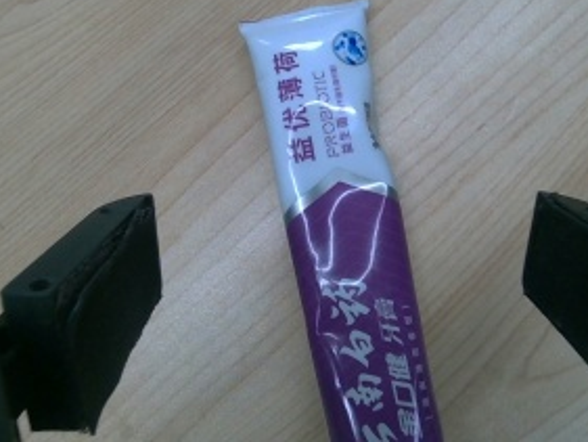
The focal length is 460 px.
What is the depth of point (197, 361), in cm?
15.9
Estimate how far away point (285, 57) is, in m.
0.150
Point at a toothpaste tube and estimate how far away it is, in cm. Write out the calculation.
Position in the image: (310, 53)
Endpoints: (290, 239), (401, 219)
Size in the image = sqrt((401 - 290)^2 + (239 - 219)^2) = 113 px
Actual size ≈ 3.5 cm
Depth = focal length * actual size / size in the image = 460 * 3.5 / 113 = 14.2 cm
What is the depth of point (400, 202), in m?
0.154
